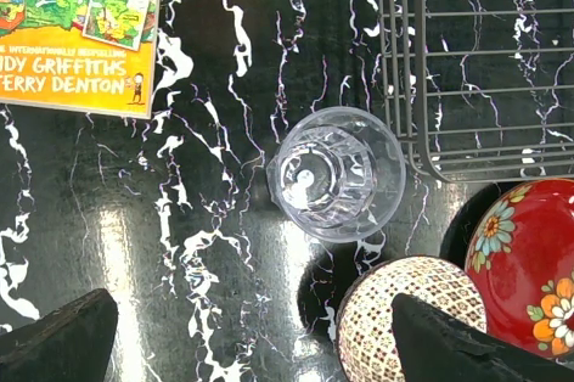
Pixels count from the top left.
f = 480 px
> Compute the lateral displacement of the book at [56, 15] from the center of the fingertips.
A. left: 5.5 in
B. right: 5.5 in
A.
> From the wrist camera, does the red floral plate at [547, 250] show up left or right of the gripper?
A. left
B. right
B.
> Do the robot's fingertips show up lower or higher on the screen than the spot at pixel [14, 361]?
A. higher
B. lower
A.
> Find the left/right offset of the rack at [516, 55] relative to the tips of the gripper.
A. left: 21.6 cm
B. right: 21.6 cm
B.
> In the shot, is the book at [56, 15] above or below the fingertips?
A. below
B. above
B.
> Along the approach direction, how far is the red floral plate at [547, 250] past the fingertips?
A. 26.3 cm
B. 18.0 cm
B.
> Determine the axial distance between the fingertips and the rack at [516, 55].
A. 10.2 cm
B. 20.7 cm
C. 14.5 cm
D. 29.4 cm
D.
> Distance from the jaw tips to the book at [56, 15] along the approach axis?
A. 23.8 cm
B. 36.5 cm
A.
